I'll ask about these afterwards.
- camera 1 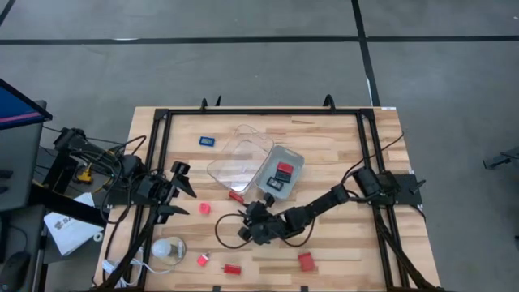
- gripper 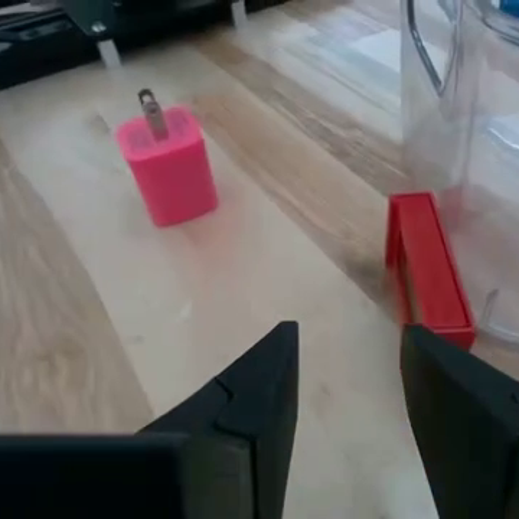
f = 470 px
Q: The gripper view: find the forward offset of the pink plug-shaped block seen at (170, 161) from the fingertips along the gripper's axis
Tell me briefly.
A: About 104 mm, forward only.
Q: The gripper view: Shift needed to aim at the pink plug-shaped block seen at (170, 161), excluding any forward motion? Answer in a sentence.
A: I'd say 69 mm to the left and 26 mm up.
